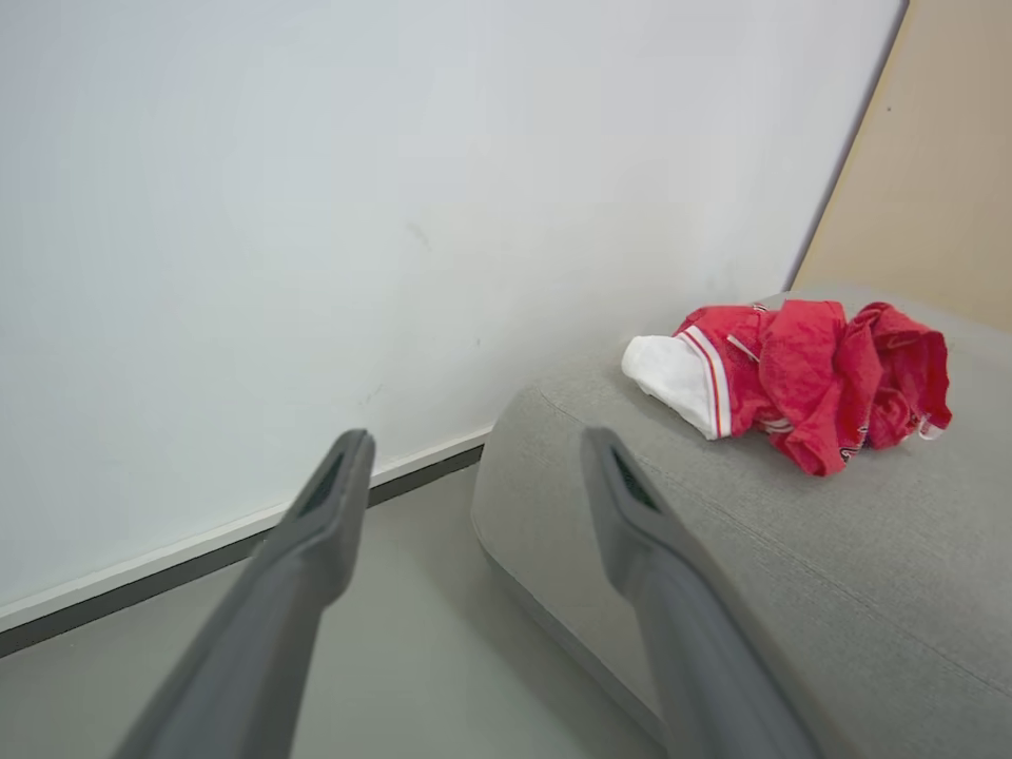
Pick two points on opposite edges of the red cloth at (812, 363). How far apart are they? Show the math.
Physical size: about 14.8 cm
Endpoints: (808, 301), (821, 475)
Size in the image = sqrt((821 - 808)^2 + (475 - 301)^2) = 174 px
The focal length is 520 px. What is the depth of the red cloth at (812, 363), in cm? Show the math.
Depth = focal length * physical size / size in the image = 520 * 14.8 / 174 = 44.2 cm
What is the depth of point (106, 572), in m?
0.591
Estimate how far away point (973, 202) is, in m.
1.052
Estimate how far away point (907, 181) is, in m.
1.132
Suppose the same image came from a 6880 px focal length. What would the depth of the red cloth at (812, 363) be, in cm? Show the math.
Depth = focal length * physical size / size in the image = 6880 * 14.8 / 174 = 585.2 cm
